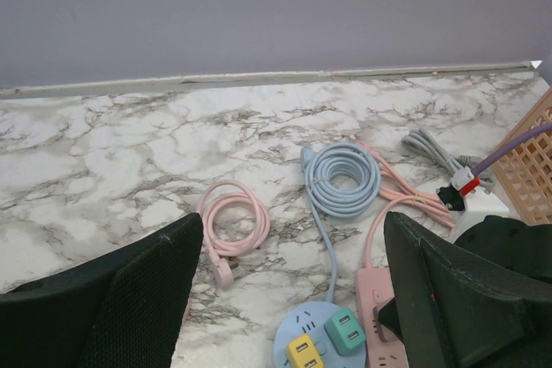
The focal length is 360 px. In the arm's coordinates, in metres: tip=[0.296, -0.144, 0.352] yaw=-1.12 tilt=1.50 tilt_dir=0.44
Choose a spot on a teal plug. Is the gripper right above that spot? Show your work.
Teal plug: pixel (342, 327)
Where the gripper would land: (262, 355)
Error right in the image ≈ 0.082 m
Error up in the image ≈ 0.017 m
Image right, in the arm's axes = (cos(yaw), sin(yaw)) = (cos(-1.12), sin(-1.12)) = (0.436, -0.900)
Image up, in the arm's axes = (-sin(yaw), cos(yaw)) = (0.900, 0.436)
Move = error right · image right + error up · image up = 0.082 · (0.436, -0.900) + 0.017 · (0.900, 0.436) = (0.051, -0.066) m
Target = tip + move = (0.296, -0.144) + (0.051, -0.066) = (0.347, -0.210) m
Length of the move = √(0.051² + (-0.066)²) = 0.083 m
Lined up (within 0.02 m)? 0.083 ≥ 0.02, so no
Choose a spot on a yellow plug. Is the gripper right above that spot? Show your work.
Yellow plug: pixel (301, 351)
Where the gripper would land: (262, 355)
Error right in the image ≈ 0.038 m
Error up in the image ≈ -0.007 m
Image right, in the arm's axes = (cos(yaw), sin(yaw)) = (cos(-1.12), sin(-1.12)) = (0.436, -0.900)
Image up, in the arm's axes = (-sin(yaw), cos(yaw)) = (0.900, 0.436)
Move = error right · image right + error up · image up = 0.038 · (0.436, -0.900) + (-0.007) · (0.900, 0.436) = (0.010, -0.037) m
Target = tip + move = (0.296, -0.144) + (0.010, -0.037) = (0.306, -0.181) m
Length of the move = √(0.010² + (-0.037)²) = 0.038 m
Lined up (within 0.02 m)? 0.038 ≥ 0.02, so no
